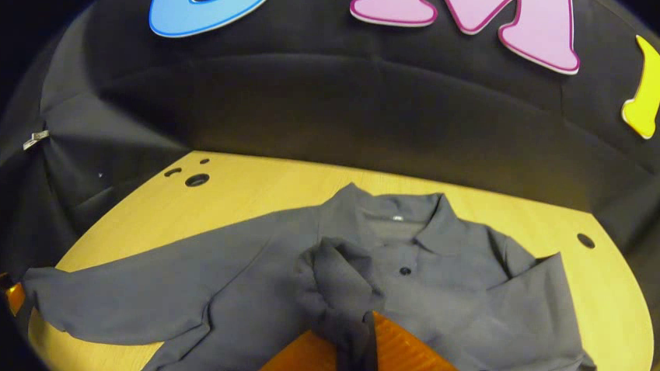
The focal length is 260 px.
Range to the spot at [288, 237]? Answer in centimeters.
32.8
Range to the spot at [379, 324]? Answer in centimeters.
11.2
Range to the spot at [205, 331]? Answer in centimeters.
18.8
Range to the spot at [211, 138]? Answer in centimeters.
51.8
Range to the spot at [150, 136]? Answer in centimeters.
50.3
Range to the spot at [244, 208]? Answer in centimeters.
39.6
